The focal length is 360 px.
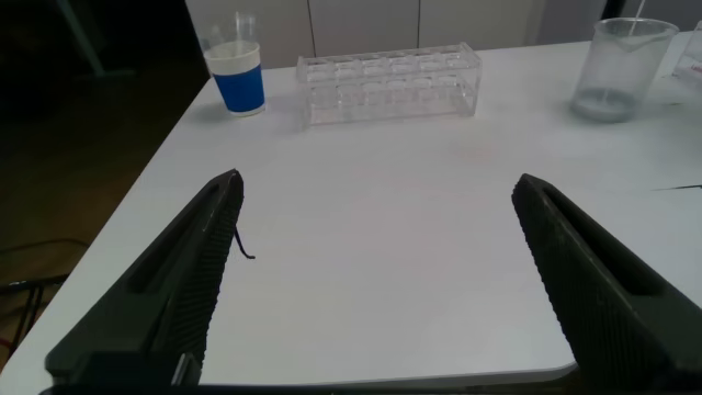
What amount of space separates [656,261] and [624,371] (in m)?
0.295

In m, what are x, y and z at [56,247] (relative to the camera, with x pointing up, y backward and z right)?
(-0.210, -1.439, -1.181)

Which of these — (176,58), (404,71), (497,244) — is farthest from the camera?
(176,58)

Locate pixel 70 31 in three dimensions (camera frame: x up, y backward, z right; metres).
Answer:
(1.273, -2.710, -2.114)

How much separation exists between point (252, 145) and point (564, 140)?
388 mm

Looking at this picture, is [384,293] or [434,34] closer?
[384,293]

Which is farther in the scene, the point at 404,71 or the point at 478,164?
the point at 404,71

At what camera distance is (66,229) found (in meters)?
1.516

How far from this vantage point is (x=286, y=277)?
30.4 centimetres

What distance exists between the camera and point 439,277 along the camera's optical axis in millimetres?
291

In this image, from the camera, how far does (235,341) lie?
26.3cm

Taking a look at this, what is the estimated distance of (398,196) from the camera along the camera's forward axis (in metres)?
0.369

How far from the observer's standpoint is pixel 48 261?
1.384 metres

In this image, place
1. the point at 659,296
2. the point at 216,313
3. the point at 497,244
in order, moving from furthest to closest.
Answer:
the point at 497,244
the point at 216,313
the point at 659,296

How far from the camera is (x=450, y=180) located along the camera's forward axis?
0.383m

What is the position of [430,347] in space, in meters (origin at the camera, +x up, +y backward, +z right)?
(-0.106, -0.248, 0.061)

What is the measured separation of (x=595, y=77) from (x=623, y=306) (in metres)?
0.464

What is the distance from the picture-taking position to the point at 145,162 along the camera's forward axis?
185.4 centimetres

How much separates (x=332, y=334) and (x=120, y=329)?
0.214 metres

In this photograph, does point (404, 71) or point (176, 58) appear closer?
point (404, 71)

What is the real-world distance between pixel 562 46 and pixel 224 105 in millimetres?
620

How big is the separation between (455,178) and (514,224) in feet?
0.269

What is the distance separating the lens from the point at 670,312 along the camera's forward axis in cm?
6.7
